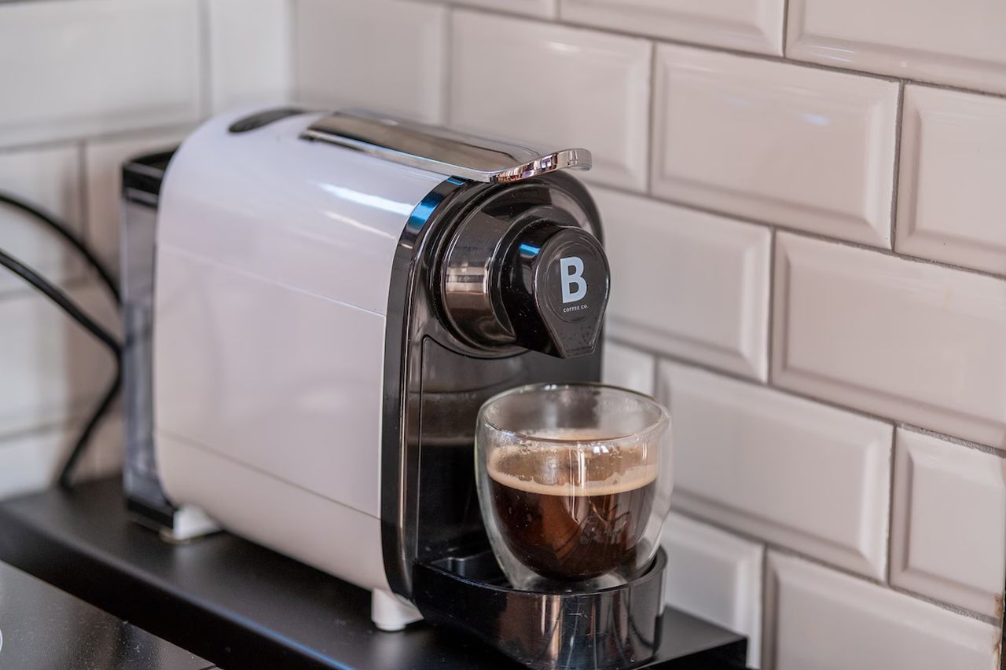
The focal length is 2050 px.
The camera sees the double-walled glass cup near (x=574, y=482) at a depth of 86.8cm.
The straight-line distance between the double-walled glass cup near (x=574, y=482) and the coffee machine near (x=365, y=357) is 11.4cm.
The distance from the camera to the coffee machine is 91.3cm.
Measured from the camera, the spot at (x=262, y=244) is 95.8cm away.
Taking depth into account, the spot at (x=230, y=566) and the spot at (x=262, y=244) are 16.9cm apart.
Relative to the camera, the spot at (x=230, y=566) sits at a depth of 101.6cm.
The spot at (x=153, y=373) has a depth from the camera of 104.8cm.
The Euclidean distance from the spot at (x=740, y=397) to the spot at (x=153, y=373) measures 30.1cm.
